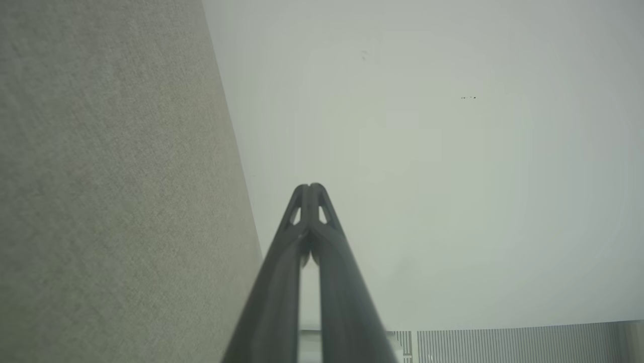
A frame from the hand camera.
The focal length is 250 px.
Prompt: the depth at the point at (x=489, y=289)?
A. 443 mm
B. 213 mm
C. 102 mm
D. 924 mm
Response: D.

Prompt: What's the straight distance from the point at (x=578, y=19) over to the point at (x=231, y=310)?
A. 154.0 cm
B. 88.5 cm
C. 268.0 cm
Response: B.

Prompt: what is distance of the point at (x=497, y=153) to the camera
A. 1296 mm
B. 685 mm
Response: B.

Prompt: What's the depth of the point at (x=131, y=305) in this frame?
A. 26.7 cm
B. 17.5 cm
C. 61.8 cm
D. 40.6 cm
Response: B.

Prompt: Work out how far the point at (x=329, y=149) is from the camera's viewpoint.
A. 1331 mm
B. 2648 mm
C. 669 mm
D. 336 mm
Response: C.

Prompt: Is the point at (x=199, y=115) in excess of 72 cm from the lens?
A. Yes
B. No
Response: B.

